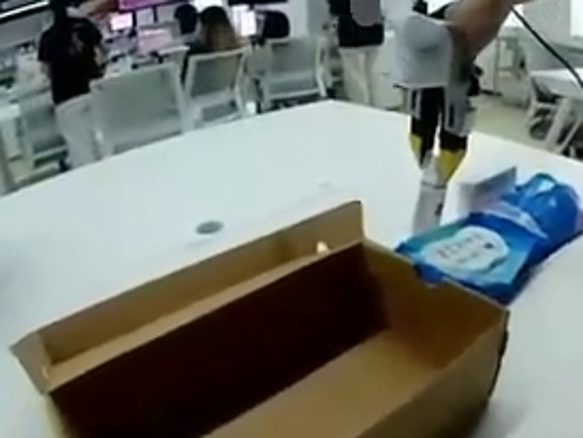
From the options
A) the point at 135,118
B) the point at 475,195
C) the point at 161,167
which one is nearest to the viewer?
the point at 475,195

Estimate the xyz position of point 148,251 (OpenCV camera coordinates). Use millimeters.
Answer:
(-199, 41, 606)

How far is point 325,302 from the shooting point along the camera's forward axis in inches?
14.88

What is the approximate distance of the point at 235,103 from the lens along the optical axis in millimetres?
2805

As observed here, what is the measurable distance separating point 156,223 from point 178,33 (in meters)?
3.280

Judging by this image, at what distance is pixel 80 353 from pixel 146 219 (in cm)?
33.6

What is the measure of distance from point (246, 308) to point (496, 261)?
0.271 m

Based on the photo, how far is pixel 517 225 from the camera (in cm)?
49.4

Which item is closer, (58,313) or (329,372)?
(329,372)

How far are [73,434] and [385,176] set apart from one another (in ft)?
2.084

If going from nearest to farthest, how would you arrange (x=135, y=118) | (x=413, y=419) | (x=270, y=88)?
(x=413, y=419)
(x=135, y=118)
(x=270, y=88)

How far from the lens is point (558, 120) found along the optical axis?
204.3 cm

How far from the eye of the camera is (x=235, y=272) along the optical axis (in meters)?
0.495

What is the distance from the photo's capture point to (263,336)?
1.140 feet

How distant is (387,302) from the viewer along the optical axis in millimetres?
386

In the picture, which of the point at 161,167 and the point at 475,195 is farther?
the point at 161,167

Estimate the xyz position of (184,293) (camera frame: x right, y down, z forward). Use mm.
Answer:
(-113, 76, 463)

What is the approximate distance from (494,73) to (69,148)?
14.592 feet

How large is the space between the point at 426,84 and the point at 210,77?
7.957 ft

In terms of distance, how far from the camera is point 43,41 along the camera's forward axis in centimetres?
233.8

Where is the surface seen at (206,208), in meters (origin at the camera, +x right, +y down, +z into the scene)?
(-0.137, -0.018, 0.716)

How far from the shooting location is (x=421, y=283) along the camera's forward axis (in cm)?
34.2

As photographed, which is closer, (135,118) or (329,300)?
(329,300)
